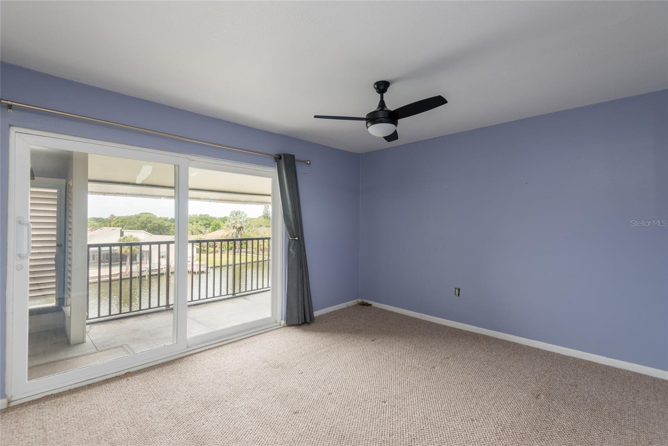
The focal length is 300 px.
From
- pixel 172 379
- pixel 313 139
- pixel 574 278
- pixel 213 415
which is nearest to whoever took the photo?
pixel 213 415

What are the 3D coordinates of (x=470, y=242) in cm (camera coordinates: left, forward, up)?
(-174, 385, -25)

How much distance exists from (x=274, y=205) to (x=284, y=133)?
3.16 feet

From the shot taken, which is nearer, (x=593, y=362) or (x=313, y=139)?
(x=593, y=362)

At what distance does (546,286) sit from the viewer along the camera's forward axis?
3268 millimetres

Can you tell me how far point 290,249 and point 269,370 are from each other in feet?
5.17

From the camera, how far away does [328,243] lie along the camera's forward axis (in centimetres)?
461

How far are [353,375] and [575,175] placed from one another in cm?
298

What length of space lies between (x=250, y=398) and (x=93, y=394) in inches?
49.2

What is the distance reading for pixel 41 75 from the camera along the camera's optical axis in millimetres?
2354

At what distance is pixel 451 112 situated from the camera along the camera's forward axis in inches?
127

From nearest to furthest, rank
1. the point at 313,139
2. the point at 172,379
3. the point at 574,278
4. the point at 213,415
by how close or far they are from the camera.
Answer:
the point at 213,415 < the point at 172,379 < the point at 574,278 < the point at 313,139

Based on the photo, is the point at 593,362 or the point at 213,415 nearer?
the point at 213,415

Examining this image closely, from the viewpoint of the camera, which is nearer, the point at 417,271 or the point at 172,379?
the point at 172,379

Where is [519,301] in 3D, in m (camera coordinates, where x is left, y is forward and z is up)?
(-2.12, 3.44, -0.89)

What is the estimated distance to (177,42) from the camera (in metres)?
1.98

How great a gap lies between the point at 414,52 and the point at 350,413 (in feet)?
8.47

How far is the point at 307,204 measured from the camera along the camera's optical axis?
14.2ft

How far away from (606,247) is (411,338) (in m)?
2.16

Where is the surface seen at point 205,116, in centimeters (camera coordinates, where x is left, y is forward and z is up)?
(141, 330, 116)

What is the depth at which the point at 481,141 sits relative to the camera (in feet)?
12.3

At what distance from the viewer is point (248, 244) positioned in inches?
185

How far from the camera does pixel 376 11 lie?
1693 mm
